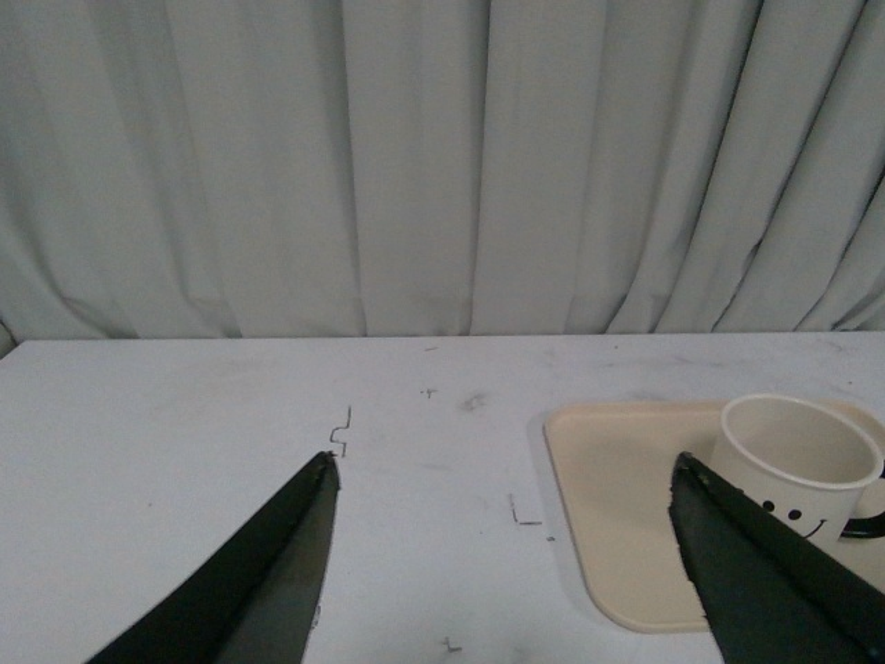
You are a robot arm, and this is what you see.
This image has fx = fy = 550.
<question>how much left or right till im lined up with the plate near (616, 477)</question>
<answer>right: 13.3 cm</answer>
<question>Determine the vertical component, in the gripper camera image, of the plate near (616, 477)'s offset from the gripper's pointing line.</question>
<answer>down: 25.0 cm</answer>
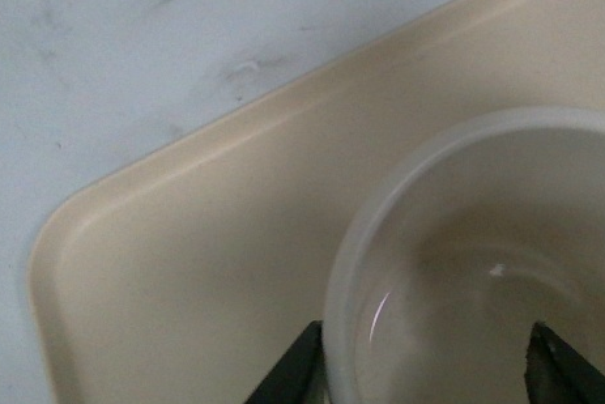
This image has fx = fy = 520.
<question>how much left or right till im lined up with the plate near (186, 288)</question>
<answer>left: 7.9 cm</answer>
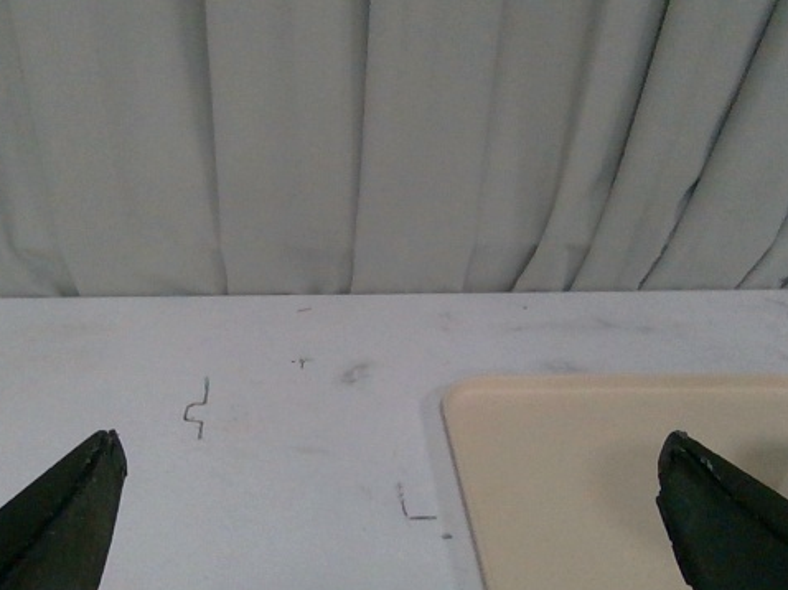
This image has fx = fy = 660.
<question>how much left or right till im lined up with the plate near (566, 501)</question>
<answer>right: 15.0 cm</answer>
